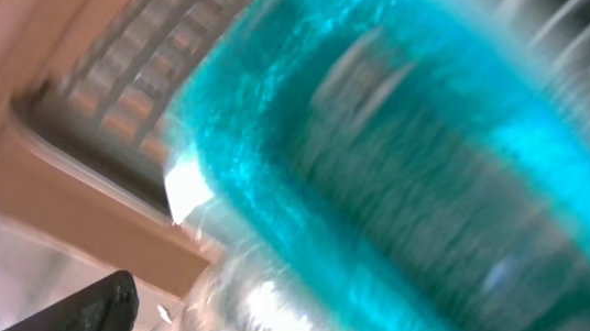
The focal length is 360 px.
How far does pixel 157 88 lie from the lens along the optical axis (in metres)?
0.312

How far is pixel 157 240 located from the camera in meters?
0.914

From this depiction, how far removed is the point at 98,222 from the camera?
2.856 feet

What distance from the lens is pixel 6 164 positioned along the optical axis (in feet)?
2.569

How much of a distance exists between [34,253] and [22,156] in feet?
1.172

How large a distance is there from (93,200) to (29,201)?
0.129 metres

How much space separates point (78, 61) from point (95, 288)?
11.63 inches

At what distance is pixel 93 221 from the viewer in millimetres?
866

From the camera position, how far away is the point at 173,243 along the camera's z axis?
36.43 inches

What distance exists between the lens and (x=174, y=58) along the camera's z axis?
30.9 cm

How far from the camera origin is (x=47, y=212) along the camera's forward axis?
0.838m

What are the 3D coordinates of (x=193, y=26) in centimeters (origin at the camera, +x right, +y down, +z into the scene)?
(-8.6, -11.9, 30.5)

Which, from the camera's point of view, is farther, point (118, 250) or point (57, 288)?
point (57, 288)

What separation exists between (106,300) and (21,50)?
82.9 centimetres

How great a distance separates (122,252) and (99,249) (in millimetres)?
53

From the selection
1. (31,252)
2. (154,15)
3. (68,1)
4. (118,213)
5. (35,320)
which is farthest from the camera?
(31,252)

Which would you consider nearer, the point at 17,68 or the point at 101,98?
the point at 101,98

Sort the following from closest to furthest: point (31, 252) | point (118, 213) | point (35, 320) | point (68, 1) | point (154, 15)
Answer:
1. point (35, 320)
2. point (154, 15)
3. point (68, 1)
4. point (118, 213)
5. point (31, 252)

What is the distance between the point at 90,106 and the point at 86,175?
59 mm

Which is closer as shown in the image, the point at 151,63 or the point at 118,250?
the point at 151,63

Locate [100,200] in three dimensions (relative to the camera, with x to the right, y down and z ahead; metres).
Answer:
(-0.453, 0.082, 0.851)

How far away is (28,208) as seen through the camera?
825 millimetres

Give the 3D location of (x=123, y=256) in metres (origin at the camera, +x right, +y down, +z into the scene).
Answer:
(-0.427, 0.229, 0.913)
